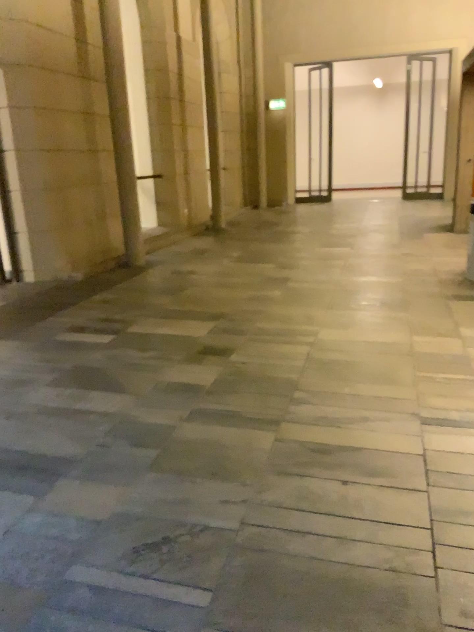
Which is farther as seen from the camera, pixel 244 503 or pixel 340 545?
pixel 244 503

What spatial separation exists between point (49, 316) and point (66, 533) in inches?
104

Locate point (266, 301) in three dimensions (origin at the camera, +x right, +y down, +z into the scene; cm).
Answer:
(25, -6, 425)

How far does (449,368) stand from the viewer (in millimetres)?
2967

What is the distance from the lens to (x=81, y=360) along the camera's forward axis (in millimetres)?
3217

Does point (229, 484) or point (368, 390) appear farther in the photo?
point (368, 390)

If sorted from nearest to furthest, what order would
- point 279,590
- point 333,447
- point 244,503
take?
1. point 279,590
2. point 244,503
3. point 333,447

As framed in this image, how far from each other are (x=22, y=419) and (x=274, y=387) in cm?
125

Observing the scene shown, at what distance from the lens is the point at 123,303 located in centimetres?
433

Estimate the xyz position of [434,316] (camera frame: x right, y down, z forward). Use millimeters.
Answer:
(1455, 51, 3881)

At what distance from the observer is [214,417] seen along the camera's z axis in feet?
8.17

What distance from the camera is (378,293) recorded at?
14.6ft

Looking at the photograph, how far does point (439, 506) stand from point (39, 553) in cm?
132

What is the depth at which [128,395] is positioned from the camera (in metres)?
2.75

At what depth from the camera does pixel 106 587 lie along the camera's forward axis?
151 cm

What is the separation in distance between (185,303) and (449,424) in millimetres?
2406

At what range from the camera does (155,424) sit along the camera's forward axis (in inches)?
96.0

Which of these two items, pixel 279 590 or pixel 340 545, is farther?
pixel 340 545

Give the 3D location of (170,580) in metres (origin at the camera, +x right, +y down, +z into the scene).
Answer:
(-0.19, 0.78, 1.53)

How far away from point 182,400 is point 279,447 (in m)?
0.66

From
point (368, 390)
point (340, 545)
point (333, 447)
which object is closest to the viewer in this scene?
point (340, 545)

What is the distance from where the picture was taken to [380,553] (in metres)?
1.60

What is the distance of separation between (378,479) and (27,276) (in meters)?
4.00
